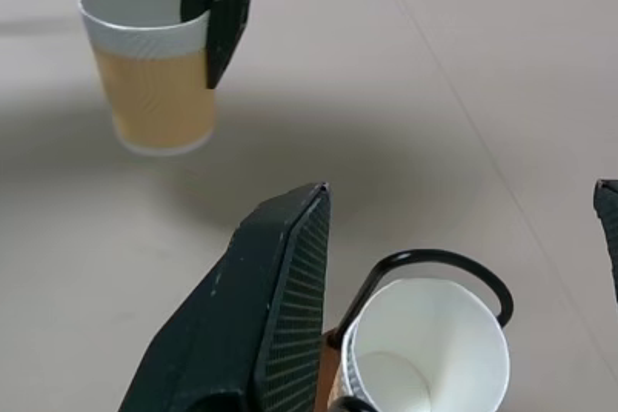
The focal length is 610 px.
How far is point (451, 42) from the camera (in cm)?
55.3
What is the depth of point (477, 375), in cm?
29.1
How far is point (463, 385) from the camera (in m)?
0.30
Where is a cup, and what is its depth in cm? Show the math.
Location: (149, 54)
Edges: (100, 77), (204, 47)
Size in the image = √((204 - 100)² + (77 - 47)²) = 108 px
Real size ≈ 5.6 cm
Depth = focal length × real size / size in the image = 610 × 5.6 / 108 = 31.6 cm
